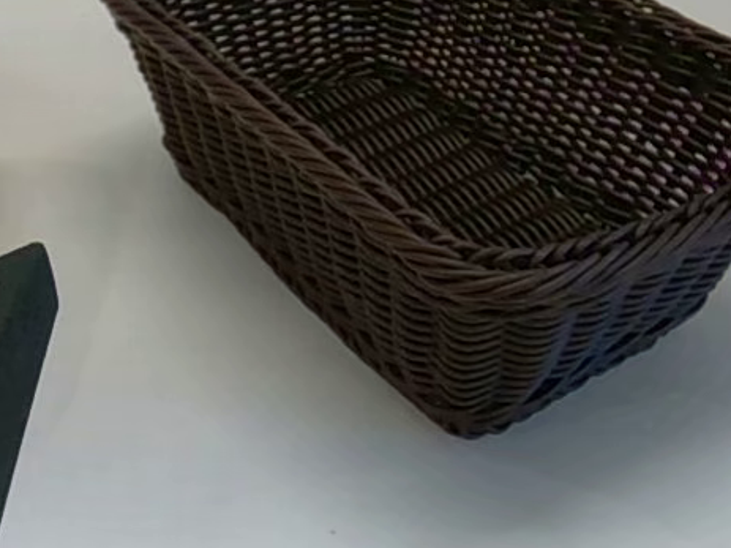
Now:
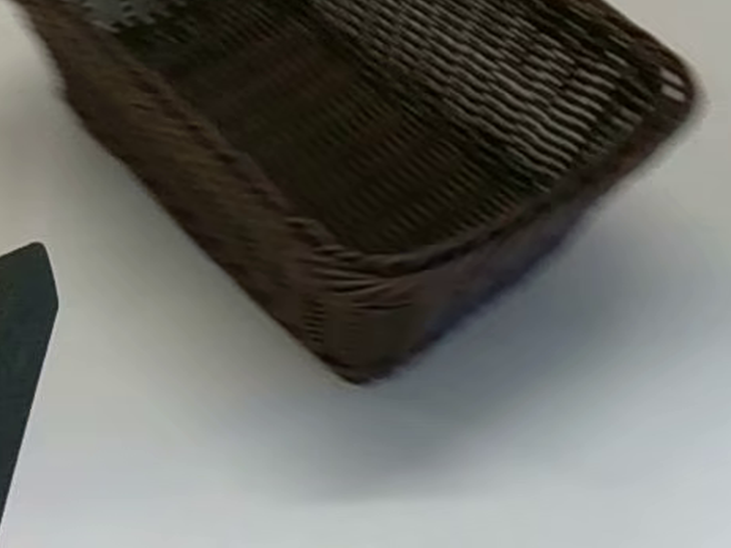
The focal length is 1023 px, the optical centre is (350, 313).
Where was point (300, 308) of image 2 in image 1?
[404, 337]
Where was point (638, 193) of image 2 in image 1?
out of view
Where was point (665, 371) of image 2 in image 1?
out of view
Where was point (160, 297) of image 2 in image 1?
[250, 338]
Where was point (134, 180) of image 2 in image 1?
[235, 229]
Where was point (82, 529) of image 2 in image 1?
out of view
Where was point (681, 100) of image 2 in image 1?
out of view
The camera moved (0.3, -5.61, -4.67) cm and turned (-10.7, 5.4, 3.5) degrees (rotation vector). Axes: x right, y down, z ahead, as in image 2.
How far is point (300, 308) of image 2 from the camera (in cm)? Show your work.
In image 1: (404, 337)
Lens distortion: small
With the camera's turn undone = (404, 337) rotated by (10.7, -5.4, -3.5) degrees = (303, 144)
Shift in y = 144 - 308 = -164 px
Pixels from centre = 144 - 313 = -169 px
Depth = (focal length · move down - pixels from centre · move ahead) / shift = (1023 · (-5.61) - (-169) · (-4.67)) / (-164) = (-5739.03 - 789.23) / (-164) = -6528.26 / (-164) = 39.8 cm
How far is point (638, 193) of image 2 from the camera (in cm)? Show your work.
In image 1: out of view, so can't triangulate
Depth by eye ≈ 51.0 cm
